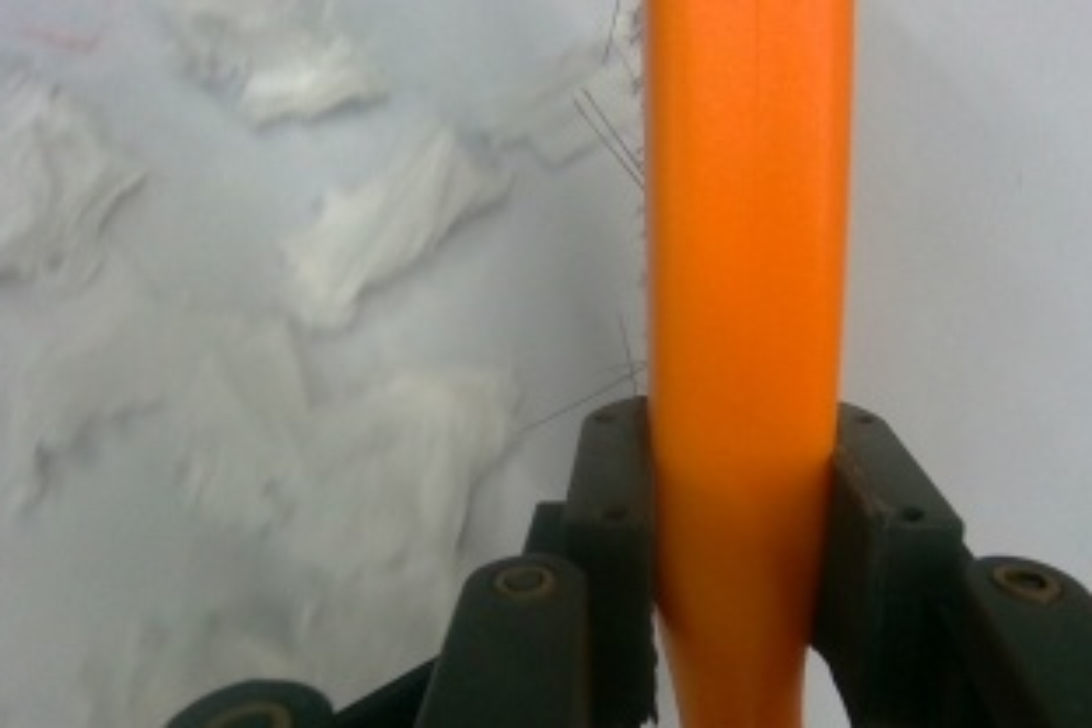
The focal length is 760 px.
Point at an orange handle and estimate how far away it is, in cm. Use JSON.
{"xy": [747, 57], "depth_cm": 7.8}
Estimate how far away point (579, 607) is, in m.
0.068
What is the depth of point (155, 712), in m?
0.175
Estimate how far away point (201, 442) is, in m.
0.182
